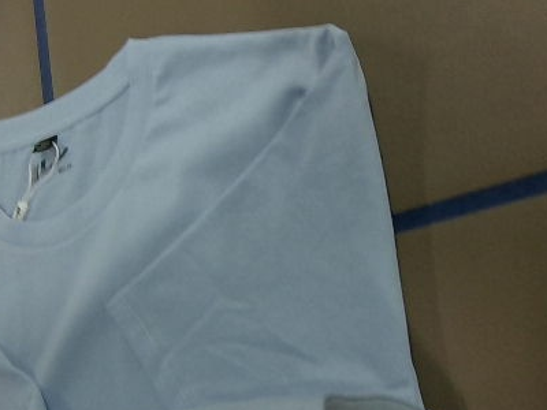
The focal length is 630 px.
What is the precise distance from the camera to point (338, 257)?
1.075ft

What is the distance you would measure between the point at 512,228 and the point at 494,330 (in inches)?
1.85

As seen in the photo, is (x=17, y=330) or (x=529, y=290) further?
(x=17, y=330)

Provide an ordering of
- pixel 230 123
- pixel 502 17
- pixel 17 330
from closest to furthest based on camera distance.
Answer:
pixel 502 17 < pixel 230 123 < pixel 17 330

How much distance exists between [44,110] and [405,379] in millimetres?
303

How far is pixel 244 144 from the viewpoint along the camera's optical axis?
0.361 m

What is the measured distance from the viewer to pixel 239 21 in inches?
14.88

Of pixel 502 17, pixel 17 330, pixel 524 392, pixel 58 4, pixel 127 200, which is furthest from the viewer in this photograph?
pixel 58 4

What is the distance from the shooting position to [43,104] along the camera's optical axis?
448 mm

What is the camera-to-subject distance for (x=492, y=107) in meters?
0.303

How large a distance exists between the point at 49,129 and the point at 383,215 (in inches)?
9.85

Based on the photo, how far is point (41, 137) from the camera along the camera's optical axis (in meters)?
0.441

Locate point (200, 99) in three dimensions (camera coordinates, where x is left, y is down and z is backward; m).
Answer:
(0.045, -0.065, -0.382)

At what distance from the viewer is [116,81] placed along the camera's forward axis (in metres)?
0.417

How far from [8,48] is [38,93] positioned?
0.054m

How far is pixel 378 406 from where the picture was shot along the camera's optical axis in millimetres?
237

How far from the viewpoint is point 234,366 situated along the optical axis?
351mm

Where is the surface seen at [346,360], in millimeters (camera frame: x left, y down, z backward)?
(-37, 77, -322)

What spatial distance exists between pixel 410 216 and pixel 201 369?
0.145 meters

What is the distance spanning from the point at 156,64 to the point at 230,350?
0.601ft

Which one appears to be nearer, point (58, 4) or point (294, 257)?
point (294, 257)

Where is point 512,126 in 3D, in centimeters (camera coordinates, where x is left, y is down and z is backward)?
(-11.3, -3.7, -29.8)
